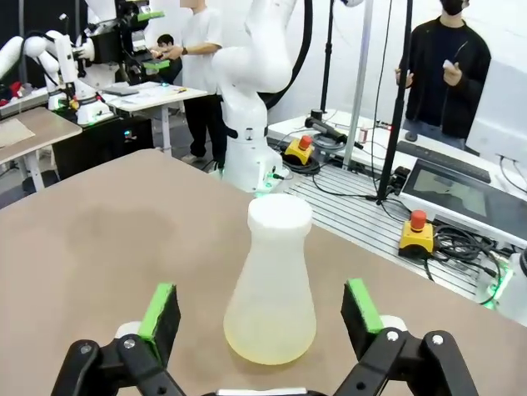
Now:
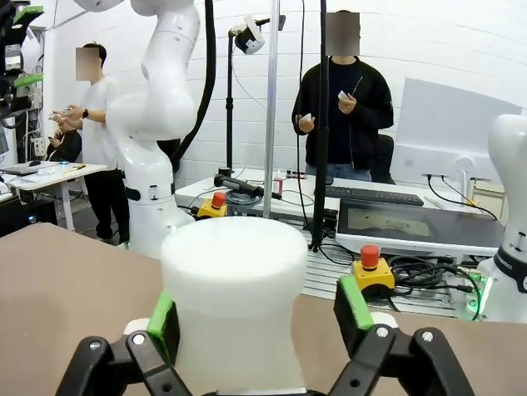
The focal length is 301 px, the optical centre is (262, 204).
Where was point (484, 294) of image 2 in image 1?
[503, 283]
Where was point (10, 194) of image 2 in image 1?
[111, 114]
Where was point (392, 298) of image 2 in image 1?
[429, 261]
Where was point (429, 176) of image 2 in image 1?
[501, 157]
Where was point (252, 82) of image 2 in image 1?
[355, 25]
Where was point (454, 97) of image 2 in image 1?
out of view
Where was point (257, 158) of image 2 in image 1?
[353, 99]
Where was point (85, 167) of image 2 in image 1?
[185, 92]
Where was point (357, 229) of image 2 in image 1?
[420, 192]
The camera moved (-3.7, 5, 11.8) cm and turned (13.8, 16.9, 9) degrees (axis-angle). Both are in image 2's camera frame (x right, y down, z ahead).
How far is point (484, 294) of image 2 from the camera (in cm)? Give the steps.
Same point in image 1: (503, 283)
Lens distortion: too large to triangulate
Depth ≈ 45.2 cm
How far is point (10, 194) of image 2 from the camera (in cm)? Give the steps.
Same point in image 1: (111, 114)
Lens distortion: too large to triangulate
Depth ≈ 115.5 cm
